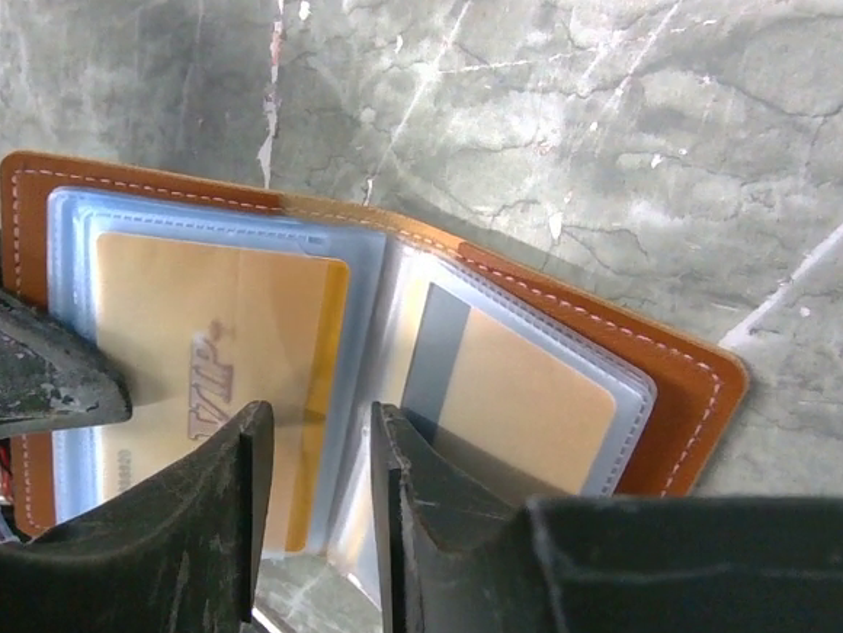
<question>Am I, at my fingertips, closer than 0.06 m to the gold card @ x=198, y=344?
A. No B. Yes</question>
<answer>B</answer>
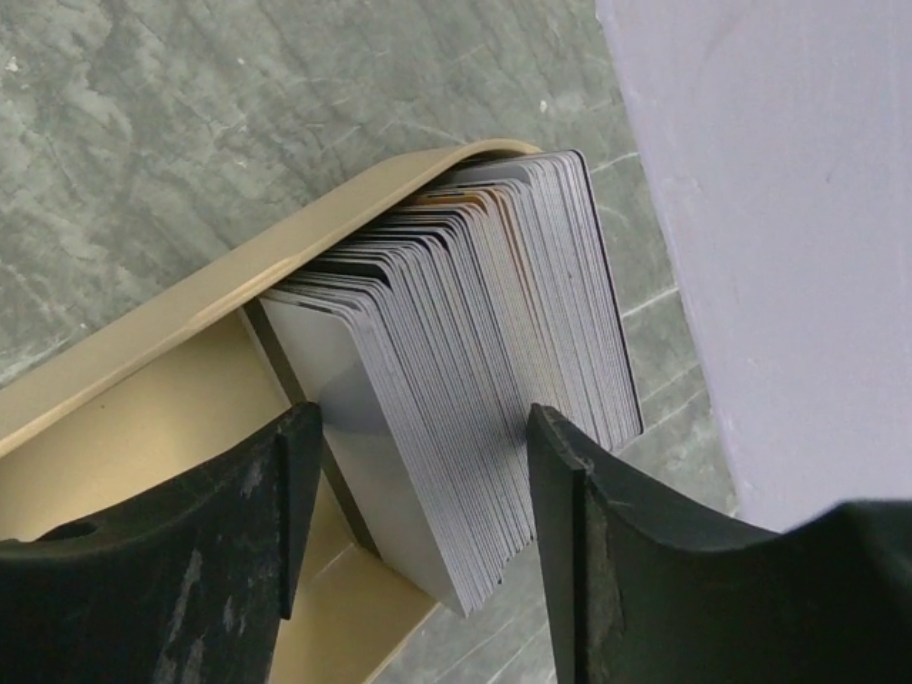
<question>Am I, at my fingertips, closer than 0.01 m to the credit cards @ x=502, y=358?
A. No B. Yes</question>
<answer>A</answer>
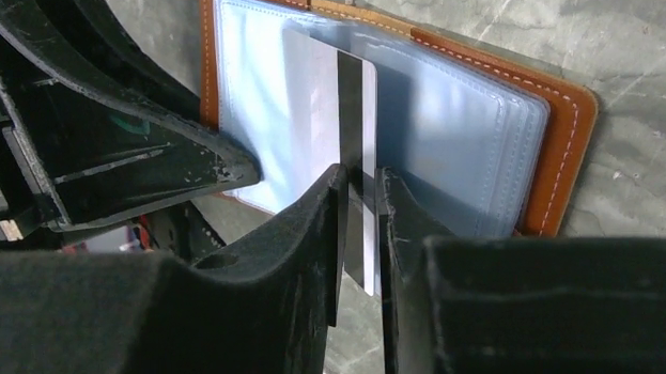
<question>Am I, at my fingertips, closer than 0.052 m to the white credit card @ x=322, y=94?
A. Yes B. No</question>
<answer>A</answer>
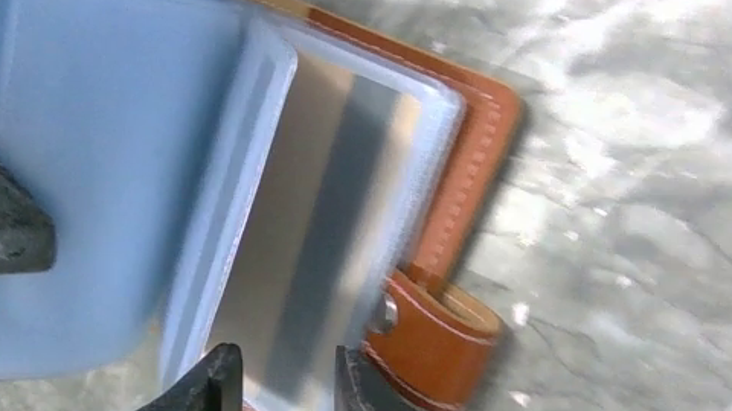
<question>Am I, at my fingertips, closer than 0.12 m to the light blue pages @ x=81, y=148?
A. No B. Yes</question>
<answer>B</answer>
